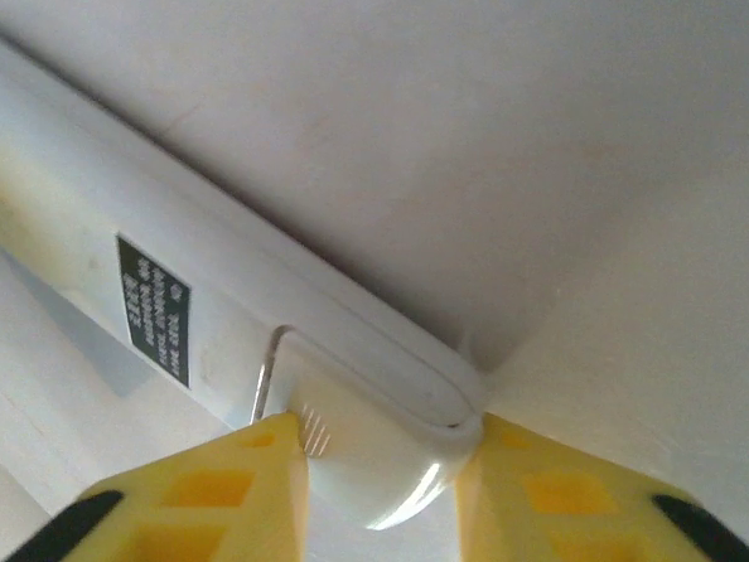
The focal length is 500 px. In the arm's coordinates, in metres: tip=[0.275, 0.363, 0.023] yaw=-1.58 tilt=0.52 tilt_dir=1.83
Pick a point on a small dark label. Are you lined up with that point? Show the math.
Small dark label: pixel (153, 310)
Spot straight below the gripper: (385, 439)
Error right in the picture ≈ -0.045 m
Error up in the picture ≈ 0.021 m
Picture right, in the arm's axes = (cos(yaw), sin(yaw)) = (cos(-1.58), sin(-1.58)) = (-0.009, -1.000)
Picture up, in the arm's axes = (-sin(yaw), cos(yaw)) = (1.000, -0.009)
Move = error right * picture right + error up * picture up = -0.045 * (-0.009, -1.000) + 0.021 * (1.000, -0.009) = (0.021, 0.045) m
New position = tip + move = (0.275, 0.363) + (0.021, 0.045) = (0.296, 0.408) m
Distance to move = sqrt(0.021^2 + 0.045^2) = 0.050 m
Lined up (within 0.02 m)? 0.050 >= 0.02, so no
